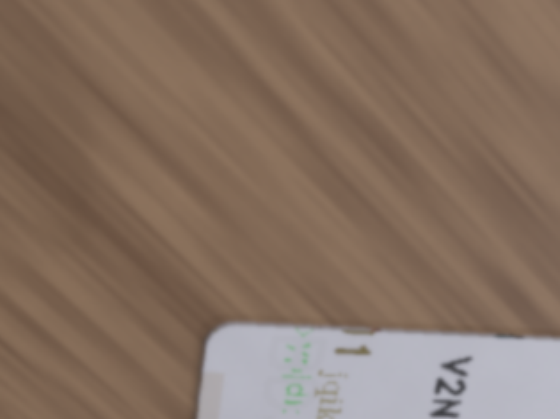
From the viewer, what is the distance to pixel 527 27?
11.8 centimetres

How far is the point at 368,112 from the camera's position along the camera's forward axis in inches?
4.70

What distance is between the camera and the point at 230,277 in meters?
0.125

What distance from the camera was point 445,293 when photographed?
0.131 m

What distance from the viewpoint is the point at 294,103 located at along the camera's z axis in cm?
11.7

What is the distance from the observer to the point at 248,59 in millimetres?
114

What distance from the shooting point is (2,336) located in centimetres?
12.3

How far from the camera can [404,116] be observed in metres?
0.120
